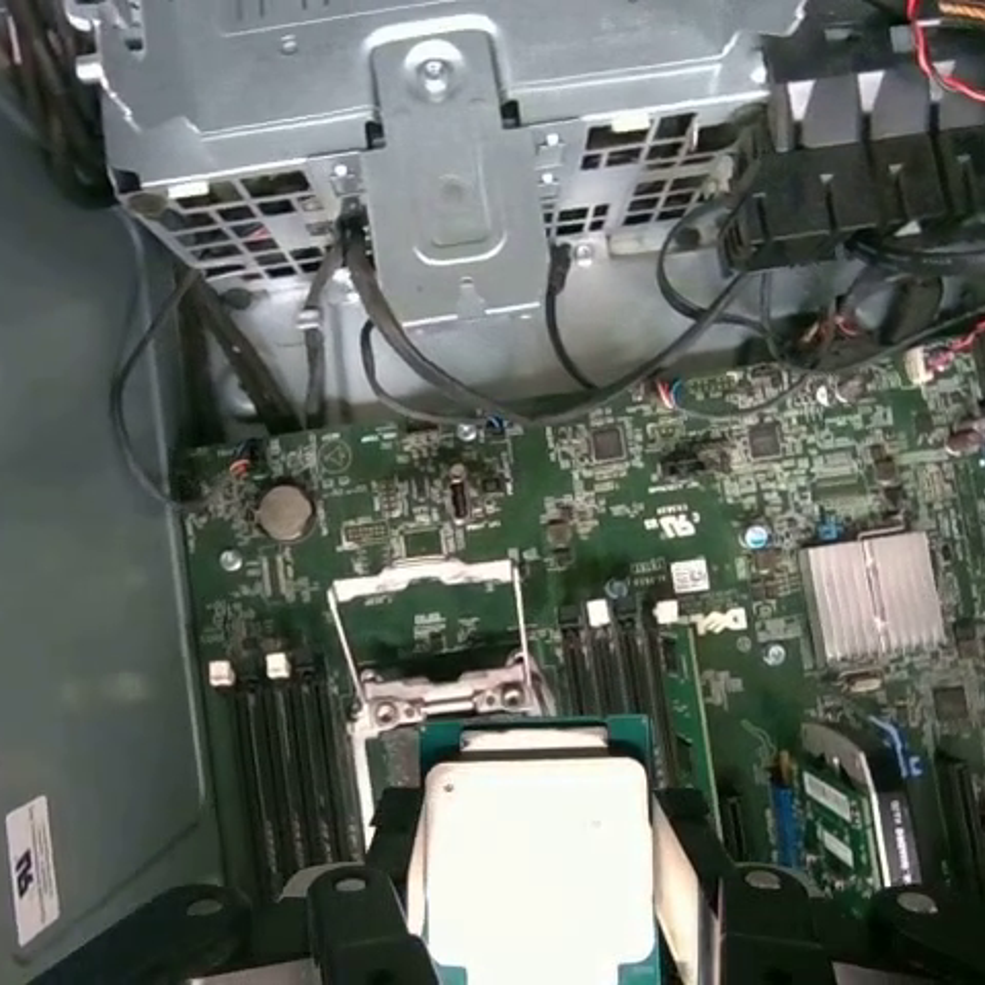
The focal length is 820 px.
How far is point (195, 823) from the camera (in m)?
0.28
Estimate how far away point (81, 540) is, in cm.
23.8
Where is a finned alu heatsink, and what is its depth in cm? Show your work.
Pixel: (879, 594)
Endpoints: (812, 610), (937, 587)
Apparent span = √((937 − 812)² + (610 − 587)²) = 127 px
Actual span ≈ 4.6 cm
Distance = focal length × actual span / apparent span = 820 × 4.6 / 127 = 29.7 cm
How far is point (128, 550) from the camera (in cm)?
26.6
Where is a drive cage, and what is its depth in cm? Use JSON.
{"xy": [434, 167], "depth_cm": 23.0}
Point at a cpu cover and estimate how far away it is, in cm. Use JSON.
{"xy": [429, 598], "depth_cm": 30.3}
